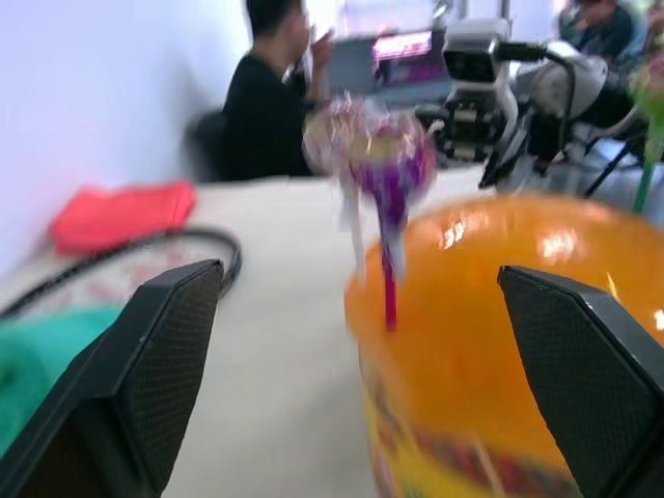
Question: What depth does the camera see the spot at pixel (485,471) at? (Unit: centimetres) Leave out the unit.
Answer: 12.5

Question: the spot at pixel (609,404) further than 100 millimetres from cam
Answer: No.

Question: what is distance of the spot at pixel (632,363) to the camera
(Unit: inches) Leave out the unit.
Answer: 2.4

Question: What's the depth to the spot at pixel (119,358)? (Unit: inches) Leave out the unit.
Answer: 2.4

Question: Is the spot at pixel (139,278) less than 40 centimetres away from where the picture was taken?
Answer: No.

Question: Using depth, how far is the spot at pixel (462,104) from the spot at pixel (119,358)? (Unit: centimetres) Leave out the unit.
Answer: 39.0

